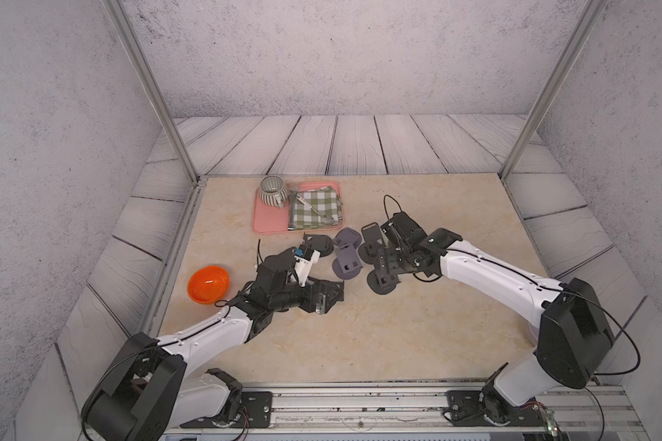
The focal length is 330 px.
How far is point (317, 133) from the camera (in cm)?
114.1
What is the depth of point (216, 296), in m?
0.889
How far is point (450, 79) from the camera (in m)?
0.988
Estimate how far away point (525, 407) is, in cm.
74.4
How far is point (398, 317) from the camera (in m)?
0.891
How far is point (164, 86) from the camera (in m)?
0.997
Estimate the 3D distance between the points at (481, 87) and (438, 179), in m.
0.359
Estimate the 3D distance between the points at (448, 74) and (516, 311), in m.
0.729
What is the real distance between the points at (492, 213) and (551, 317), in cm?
75.6
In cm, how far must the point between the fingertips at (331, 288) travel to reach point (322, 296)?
10.3
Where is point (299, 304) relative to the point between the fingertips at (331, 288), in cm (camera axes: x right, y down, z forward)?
-7.5, 1.2, -8.7
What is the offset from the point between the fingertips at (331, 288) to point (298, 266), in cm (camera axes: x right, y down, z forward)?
-7.9, -6.9, -6.4
